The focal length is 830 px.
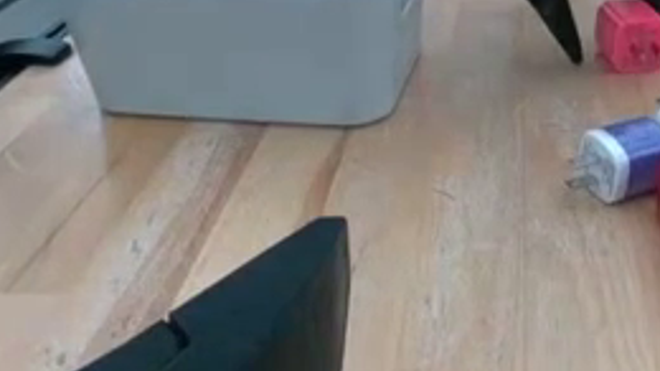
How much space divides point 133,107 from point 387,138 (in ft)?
0.511

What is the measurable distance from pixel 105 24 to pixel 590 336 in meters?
0.311

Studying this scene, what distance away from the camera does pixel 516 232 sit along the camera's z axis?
1.196 feet

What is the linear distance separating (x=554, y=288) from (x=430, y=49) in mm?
254

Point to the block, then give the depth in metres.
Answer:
(628, 31), 0.473 metres

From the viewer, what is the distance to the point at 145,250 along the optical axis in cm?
38.3

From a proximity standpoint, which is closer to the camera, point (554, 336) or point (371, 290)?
point (554, 336)

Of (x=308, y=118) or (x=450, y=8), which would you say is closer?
(x=308, y=118)

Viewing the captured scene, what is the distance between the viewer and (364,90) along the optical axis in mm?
450

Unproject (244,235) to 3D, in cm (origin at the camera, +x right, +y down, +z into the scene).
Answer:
(-3.7, 2.2, 38.4)

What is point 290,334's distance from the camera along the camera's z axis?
0.265 ft

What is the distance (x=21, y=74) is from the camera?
569 millimetres

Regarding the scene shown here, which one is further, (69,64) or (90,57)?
(69,64)

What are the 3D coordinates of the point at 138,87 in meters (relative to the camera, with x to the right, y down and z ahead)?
(-0.109, -0.057, 0.488)

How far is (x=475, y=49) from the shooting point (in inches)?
21.26

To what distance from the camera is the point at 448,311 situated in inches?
12.84

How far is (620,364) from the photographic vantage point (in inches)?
11.51

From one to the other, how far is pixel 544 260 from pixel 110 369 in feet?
0.979
